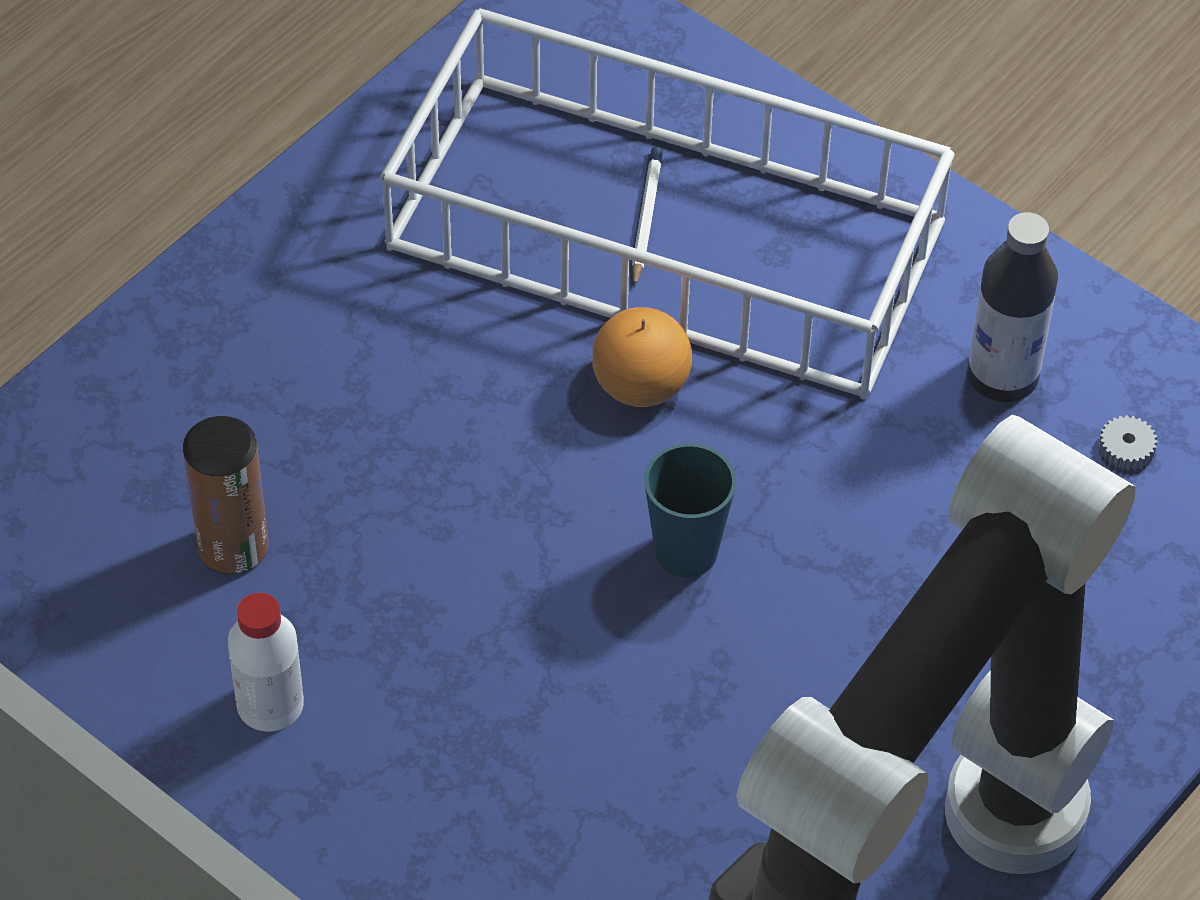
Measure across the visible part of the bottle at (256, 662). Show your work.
Actual span ≈ 4.7 cm
Opposite edges: (231, 666), (298, 657)
Span in the image = √((298 - 231)² + (666 - 657)²) = 68 px
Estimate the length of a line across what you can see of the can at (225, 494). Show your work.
Actual span ≈ 5.3 cm
Opposite edges: (190, 500), (262, 489)
Span in the image = √((262 - 190)² + (500 - 489)²) = 73 px
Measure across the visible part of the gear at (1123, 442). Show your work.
Actual span ≈ 4.2 cm
Opposite edges: (1100, 436), (1155, 450)
Span in the image = √((1155 - 1100)² + (450 - 436)²) = 57 px
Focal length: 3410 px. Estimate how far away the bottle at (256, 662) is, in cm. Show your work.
Depth = focal length × actual span / span in the image = 3410 × 4.7 / 68 = 235.7 cm
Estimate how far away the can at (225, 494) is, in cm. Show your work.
Depth = focal length × actual span / span in the image = 3410 × 5.3 / 73 = 247.6 cm
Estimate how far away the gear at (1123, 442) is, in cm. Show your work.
Depth = focal length × actual span / span in the image = 3410 × 4.2 / 57 = 251.3 cm
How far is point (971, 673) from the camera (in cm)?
199.1
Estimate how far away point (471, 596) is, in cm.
253.0
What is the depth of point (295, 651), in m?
2.407
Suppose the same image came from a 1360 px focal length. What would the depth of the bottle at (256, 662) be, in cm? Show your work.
Depth = focal length × actual span / span in the image = 1360 × 4.7 / 68 = 94.0 cm
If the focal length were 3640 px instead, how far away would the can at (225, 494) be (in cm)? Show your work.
Depth = focal length × actual span / span in the image = 3640 × 5.3 / 73 = 264.3 cm
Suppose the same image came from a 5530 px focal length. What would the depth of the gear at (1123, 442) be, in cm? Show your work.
Depth = focal length × actual span / span in the image = 5530 × 4.2 / 57 = 407.5 cm
